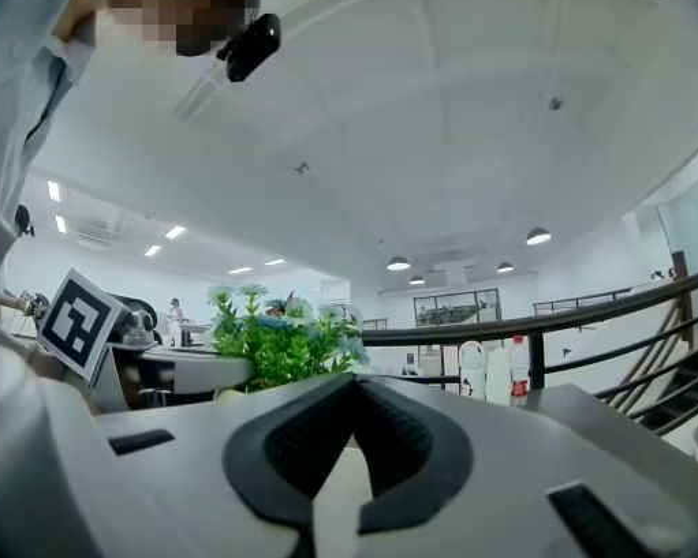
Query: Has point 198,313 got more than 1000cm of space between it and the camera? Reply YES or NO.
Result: NO
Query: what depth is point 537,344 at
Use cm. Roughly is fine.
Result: Point 537,344 sits about 66cm away.
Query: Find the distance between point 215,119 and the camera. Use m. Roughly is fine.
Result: Close to 1.94m.
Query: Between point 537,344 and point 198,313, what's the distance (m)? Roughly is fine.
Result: Roughly 8.02m in a straight line.
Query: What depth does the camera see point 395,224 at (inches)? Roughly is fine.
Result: Roughly 198in from the viewpoint.
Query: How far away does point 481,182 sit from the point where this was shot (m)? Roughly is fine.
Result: Approximately 3.39m.
